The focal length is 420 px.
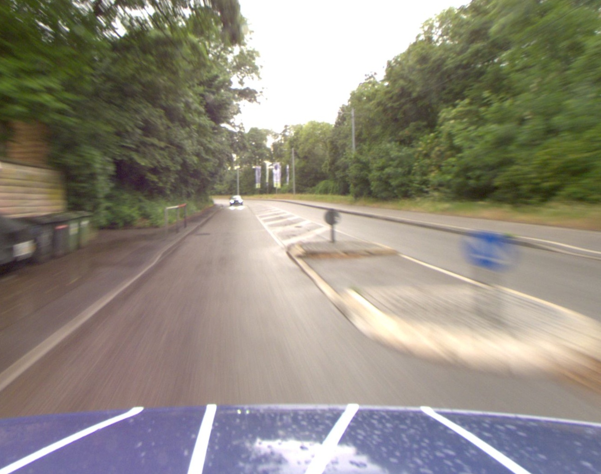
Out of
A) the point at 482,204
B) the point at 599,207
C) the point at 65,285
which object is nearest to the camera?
the point at 65,285

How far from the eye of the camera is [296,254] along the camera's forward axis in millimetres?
10954

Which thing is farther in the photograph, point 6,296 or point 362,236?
point 362,236

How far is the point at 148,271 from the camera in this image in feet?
29.1

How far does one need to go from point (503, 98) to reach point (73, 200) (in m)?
21.4

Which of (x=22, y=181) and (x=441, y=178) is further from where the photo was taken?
(x=441, y=178)

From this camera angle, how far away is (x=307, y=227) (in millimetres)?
20933

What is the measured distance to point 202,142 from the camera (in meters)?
25.8

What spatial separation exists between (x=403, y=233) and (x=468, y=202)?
9.06 m

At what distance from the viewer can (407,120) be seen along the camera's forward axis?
104 ft

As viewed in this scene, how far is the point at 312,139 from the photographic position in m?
75.7

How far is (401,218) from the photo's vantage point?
23905 millimetres

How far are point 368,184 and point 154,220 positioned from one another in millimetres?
23723

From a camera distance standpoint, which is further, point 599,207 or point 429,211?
point 429,211

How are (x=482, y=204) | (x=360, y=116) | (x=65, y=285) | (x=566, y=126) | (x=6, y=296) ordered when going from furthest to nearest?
(x=360, y=116) → (x=482, y=204) → (x=566, y=126) → (x=65, y=285) → (x=6, y=296)

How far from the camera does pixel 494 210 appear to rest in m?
20.2

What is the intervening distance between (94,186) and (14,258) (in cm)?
564

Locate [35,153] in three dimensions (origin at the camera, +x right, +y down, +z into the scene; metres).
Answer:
(-7.64, -2.38, 10.60)

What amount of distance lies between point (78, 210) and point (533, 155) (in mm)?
17674

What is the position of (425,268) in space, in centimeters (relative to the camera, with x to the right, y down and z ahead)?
(254, 62, 1004)

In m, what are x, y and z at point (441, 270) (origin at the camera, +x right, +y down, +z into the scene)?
(2.81, 0.65, 9.86)

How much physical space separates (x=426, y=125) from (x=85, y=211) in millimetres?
26382

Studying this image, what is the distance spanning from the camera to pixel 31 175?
887 cm
